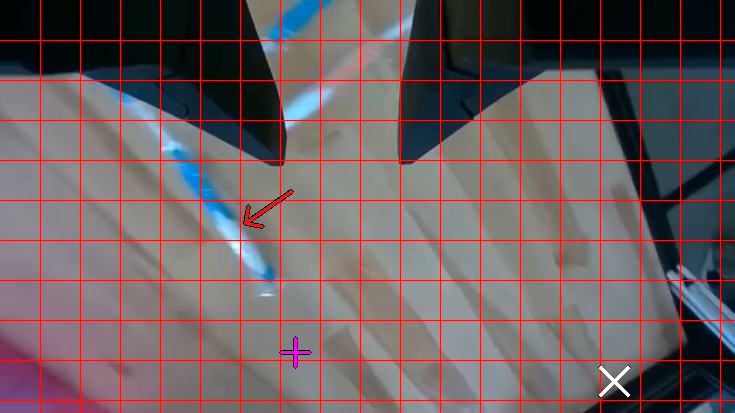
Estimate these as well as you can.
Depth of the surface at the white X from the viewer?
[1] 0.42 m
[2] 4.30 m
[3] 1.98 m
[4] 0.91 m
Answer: [1] 0.42 m
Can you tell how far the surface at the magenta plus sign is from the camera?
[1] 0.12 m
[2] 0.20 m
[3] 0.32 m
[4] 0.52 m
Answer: [3] 0.32 m
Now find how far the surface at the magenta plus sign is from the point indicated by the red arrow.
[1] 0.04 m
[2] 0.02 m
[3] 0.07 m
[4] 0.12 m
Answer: [4] 0.12 m
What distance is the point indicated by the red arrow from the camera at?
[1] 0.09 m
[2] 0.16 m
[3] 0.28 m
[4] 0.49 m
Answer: [3] 0.28 m
